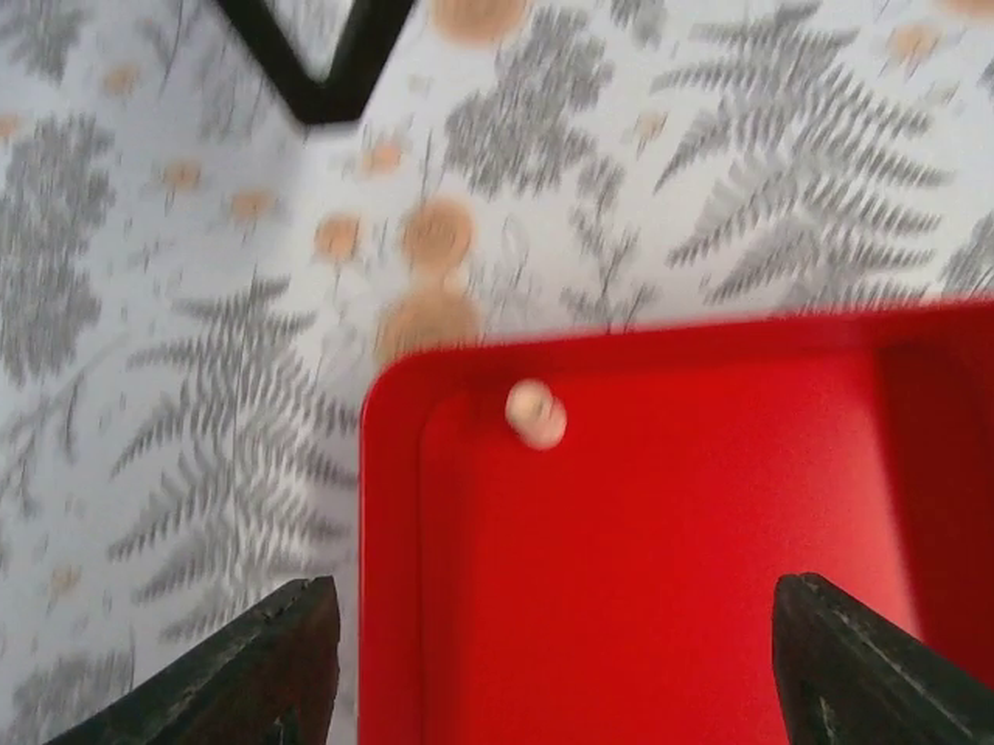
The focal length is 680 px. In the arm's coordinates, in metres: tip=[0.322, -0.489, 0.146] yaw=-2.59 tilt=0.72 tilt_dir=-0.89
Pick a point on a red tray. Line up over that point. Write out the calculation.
Red tray: pixel (864, 449)
Spot straight below the gripper: (600, 582)
Error right in the image ~ 0.087 m
Error up in the image ~ 0.040 m
Image right, in the arm's axes = (cos(yaw), sin(yaw)) = (cos(-2.59), sin(-2.59)) = (-0.852, -0.524)
Image up, in the arm's axes = (-sin(yaw), cos(yaw)) = (0.524, -0.852)
Move = error right * image right + error up * image up = 0.087 * (-0.852, -0.524) + 0.040 * (0.524, -0.852) = (-0.053, -0.080) m
Target = tip + move = (0.322, -0.489) + (-0.053, -0.080) = (0.269, -0.569) m
Distance to move = sqrt((-0.053)**2 + (-0.080)**2) = 0.096 m
Lined up to begin with (within 0.02 m)? 0.096 >= 0.02, so no
